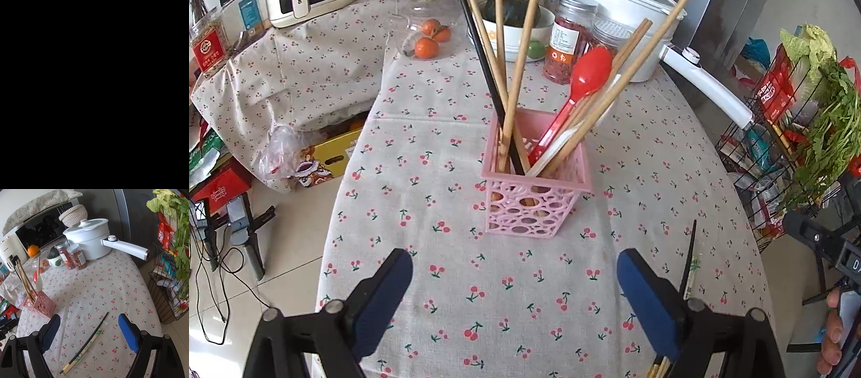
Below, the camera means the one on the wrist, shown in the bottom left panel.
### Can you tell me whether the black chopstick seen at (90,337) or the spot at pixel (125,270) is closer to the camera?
Looks like the black chopstick seen at (90,337).

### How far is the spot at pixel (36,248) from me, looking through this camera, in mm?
431mm or so.

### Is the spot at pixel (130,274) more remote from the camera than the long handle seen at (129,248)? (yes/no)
yes

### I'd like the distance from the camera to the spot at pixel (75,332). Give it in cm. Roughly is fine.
I'd estimate 24cm.

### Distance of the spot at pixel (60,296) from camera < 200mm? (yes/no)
no

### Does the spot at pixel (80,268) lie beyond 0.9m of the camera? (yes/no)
no

